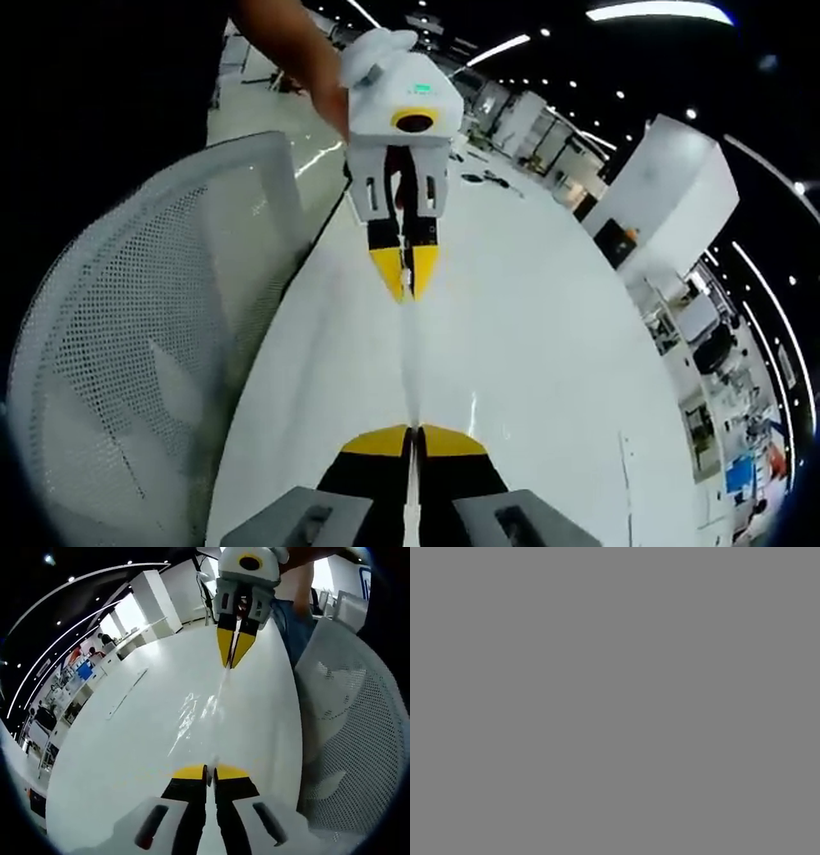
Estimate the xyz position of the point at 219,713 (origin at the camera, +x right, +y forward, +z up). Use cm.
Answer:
(2.1, 28.3, -2.2)

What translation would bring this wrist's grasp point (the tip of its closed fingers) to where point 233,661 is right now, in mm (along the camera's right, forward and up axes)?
(32, 37, 101)

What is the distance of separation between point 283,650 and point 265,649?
65mm

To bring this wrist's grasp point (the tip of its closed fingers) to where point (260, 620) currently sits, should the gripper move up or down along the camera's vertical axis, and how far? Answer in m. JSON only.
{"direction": "up", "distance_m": 0.156}

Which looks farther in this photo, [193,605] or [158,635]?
[193,605]

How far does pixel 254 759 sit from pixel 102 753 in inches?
16.77

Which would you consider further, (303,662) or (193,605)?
(193,605)

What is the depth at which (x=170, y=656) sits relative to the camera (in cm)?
59.6

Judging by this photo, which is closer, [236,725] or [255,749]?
[255,749]

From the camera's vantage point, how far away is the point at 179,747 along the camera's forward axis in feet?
0.842

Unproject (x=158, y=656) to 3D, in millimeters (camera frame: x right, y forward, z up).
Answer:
(-271, 663, 248)

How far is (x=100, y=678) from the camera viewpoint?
170.5cm

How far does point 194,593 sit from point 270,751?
4.899m

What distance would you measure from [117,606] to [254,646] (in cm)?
629.7

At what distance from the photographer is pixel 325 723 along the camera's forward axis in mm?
163

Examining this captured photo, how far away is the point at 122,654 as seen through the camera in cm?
242.2

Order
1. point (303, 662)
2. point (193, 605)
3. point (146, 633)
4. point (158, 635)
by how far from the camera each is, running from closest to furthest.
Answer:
point (303, 662)
point (146, 633)
point (158, 635)
point (193, 605)

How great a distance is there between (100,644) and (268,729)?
6.206 m

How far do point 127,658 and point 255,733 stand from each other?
1.136 metres

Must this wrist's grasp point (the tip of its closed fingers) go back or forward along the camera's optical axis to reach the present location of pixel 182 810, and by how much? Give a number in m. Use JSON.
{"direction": "back", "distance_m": 0.074}

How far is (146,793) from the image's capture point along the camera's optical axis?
0.658 feet

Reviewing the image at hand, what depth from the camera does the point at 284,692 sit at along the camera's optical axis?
0.263 meters

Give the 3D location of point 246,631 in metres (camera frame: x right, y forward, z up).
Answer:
(0.046, 0.148, 0.089)

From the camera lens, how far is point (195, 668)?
44.1 centimetres

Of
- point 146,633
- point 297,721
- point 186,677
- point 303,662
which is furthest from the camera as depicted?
point 146,633

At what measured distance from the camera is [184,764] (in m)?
0.227

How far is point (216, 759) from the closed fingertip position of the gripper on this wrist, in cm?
10.5
